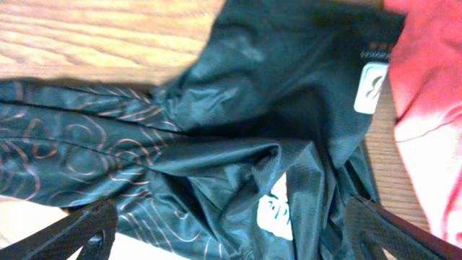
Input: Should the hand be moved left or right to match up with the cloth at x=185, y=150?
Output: left
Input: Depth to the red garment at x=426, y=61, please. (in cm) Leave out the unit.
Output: 18.1
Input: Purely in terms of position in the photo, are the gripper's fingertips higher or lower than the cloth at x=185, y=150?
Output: lower
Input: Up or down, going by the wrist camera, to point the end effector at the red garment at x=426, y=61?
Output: up
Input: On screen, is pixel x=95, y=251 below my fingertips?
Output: yes
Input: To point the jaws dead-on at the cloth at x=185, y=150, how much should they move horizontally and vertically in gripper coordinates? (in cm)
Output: 4.4 left, 4.5 down
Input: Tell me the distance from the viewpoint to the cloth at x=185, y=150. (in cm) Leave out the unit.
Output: 23.3
